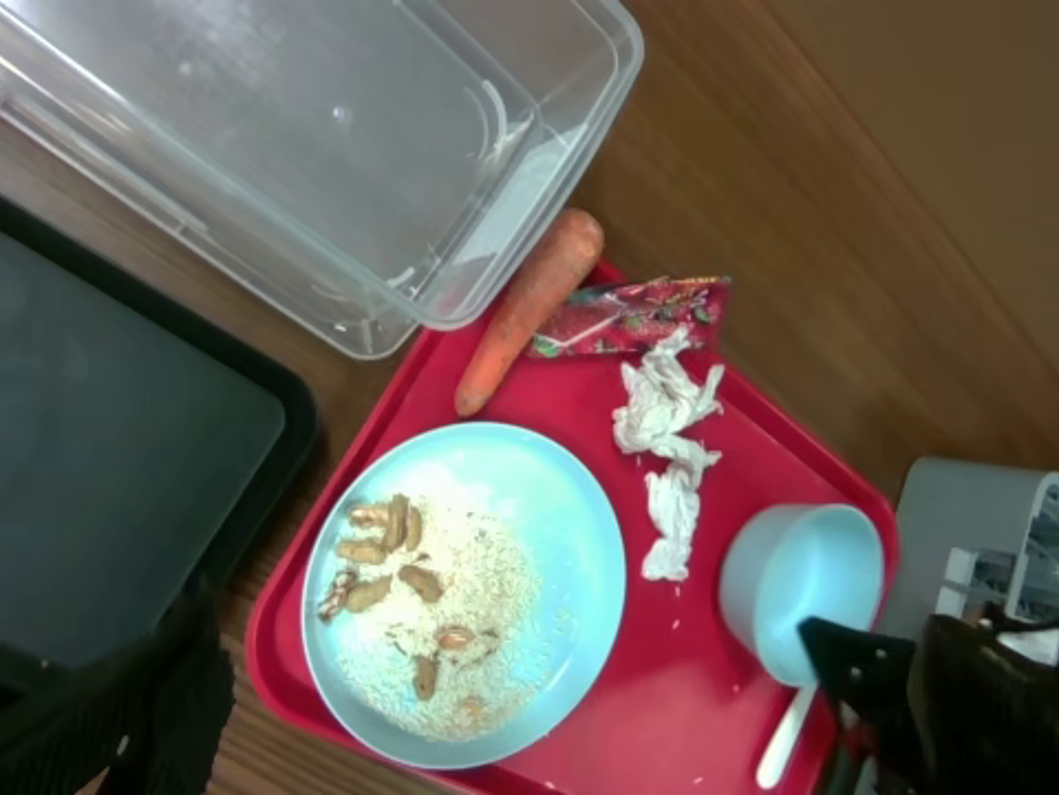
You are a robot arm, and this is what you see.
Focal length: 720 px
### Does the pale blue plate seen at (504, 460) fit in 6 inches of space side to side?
Nope.

